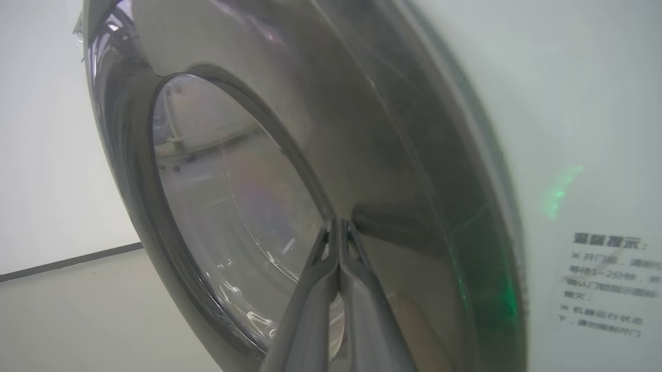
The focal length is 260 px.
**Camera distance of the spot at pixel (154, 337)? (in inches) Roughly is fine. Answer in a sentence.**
That's 30 inches.

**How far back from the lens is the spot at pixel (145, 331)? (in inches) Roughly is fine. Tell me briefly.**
30 inches, roughly.

